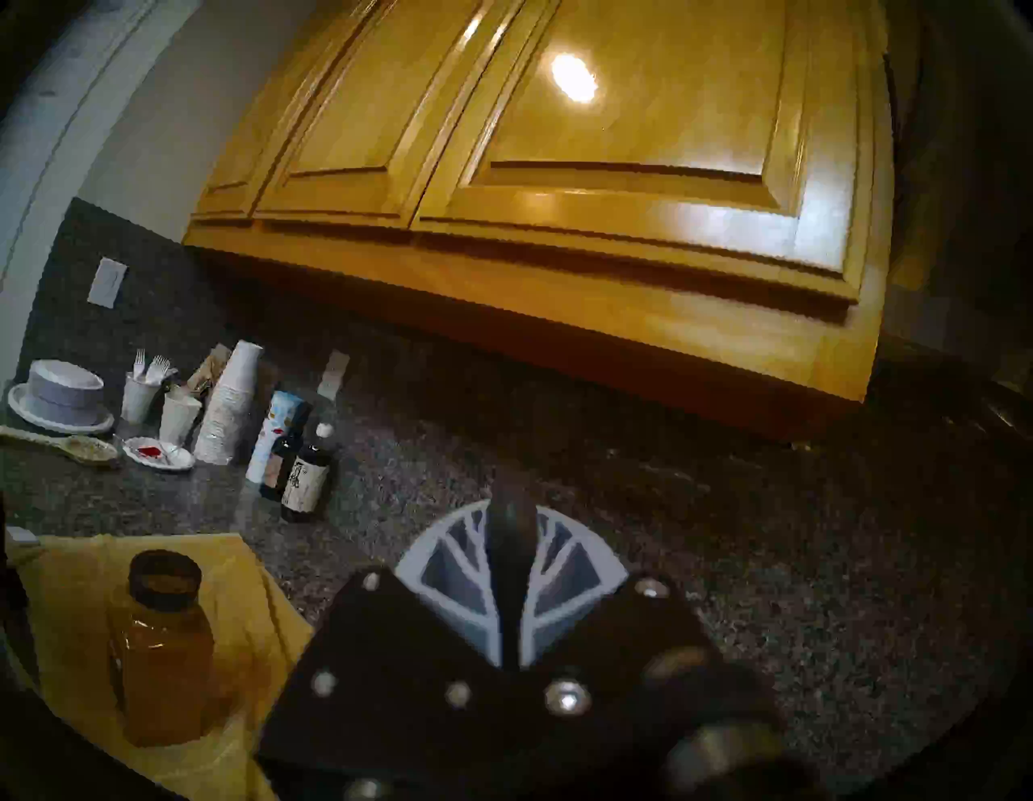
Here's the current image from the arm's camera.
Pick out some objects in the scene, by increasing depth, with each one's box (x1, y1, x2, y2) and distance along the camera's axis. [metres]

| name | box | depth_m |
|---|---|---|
| wooden cabinet | [414, 0, 873, 300] | 0.275 |
| wooden cabinet | [255, 0, 519, 228] | 0.497 |
| wooden cabinet | [193, 0, 372, 219] | 0.728 |
| dark glass bottle | [281, 423, 333, 522] | 0.745 |
| small white plate | [123, 437, 195, 472] | 0.750 |
| dark glass bottle | [259, 403, 312, 501] | 0.802 |
| white cup | [121, 372, 159, 424] | 0.808 |
| white cup | [159, 392, 202, 445] | 0.810 |
| white paper cup stack | [194, 340, 263, 465] | 0.834 |
| white cup | [218, 340, 263, 392] | 0.843 |
| white plastic fork | [144, 356, 171, 386] | 0.865 |
| white wall outlet | [317, 350, 350, 400] | 0.887 |

